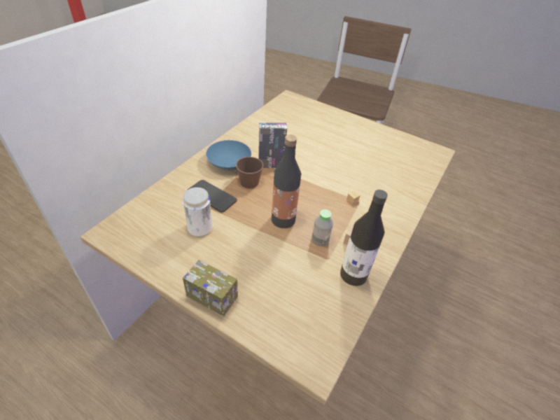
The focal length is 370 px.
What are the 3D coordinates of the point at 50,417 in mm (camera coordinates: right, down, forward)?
(-880, 794, 1433)

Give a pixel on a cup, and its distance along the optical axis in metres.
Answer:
(249, 167), 1.273 metres

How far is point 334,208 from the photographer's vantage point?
121.0 centimetres

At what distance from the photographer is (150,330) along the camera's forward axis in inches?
67.14

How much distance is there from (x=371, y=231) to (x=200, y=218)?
0.465 m

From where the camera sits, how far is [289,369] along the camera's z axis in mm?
837

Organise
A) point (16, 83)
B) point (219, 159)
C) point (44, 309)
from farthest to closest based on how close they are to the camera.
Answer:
point (44, 309) → point (219, 159) → point (16, 83)

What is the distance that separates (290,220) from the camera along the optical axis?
1.116 meters

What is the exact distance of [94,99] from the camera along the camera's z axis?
107.3 centimetres

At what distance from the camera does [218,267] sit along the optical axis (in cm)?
102.2

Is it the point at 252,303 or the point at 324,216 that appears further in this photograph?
the point at 324,216

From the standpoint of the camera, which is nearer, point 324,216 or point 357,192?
point 324,216

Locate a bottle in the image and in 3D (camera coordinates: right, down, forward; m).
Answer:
[286, 187], at (0.018, -0.062, 1.016)

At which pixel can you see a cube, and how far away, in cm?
(353, 197), 120.9 cm

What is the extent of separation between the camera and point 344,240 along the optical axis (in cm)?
109.7

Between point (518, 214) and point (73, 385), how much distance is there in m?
2.616

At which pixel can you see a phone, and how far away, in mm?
(216,196), 1205 mm

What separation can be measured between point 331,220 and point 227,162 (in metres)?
0.481

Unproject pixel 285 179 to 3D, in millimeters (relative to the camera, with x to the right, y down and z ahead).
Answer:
(14, -81, 1001)

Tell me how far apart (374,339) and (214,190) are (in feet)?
3.489

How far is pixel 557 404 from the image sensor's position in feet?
5.181
